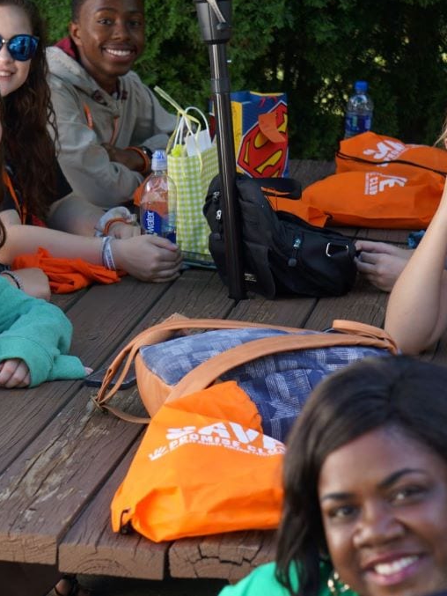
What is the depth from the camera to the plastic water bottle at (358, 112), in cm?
559.0
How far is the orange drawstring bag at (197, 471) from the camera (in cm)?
231.2
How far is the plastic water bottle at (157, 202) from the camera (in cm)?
427.0
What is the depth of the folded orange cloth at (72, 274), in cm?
403.5
